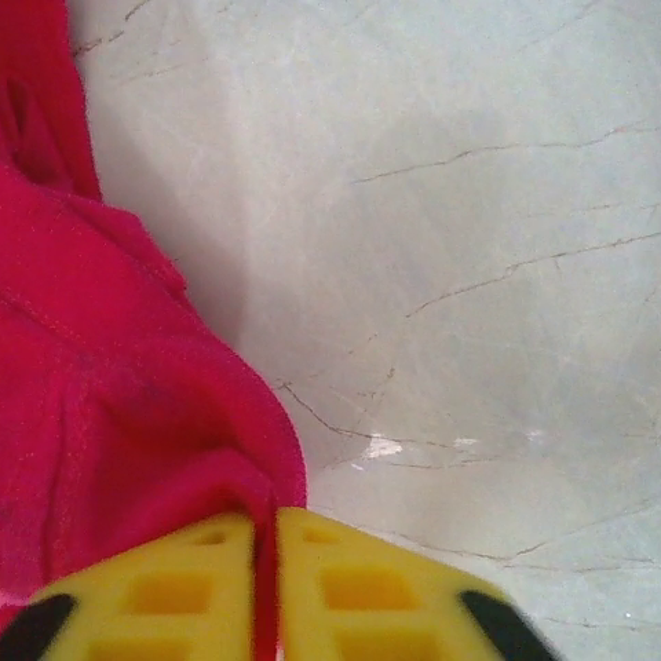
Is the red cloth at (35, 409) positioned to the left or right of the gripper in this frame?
Left
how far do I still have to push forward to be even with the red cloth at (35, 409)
3.2 centimetres
